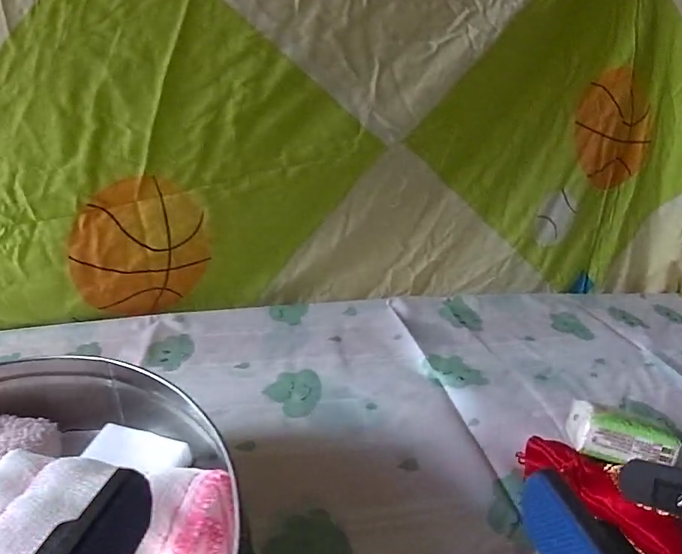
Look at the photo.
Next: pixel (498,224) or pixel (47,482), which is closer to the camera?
pixel (47,482)
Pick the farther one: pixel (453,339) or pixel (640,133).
pixel (640,133)
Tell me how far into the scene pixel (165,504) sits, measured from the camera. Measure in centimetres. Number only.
14.6
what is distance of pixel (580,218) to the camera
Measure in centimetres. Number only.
51.0
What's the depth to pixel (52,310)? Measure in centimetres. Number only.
41.1
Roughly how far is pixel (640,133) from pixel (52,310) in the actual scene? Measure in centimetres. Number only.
72.3
